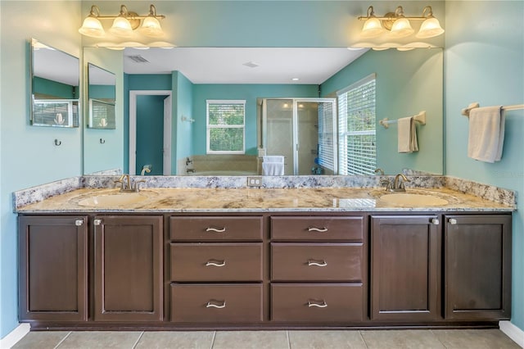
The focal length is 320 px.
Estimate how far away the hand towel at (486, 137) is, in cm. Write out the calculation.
Edge pixels: (487, 106), (485, 162)
True span: about 35.6 cm
Apparent span = sqrt((487 - 485)^2 + (162 - 106)^2) = 56 px
Depth = focal length * true span / apparent span = 320 * 35.6 / 56 = 203.4 cm
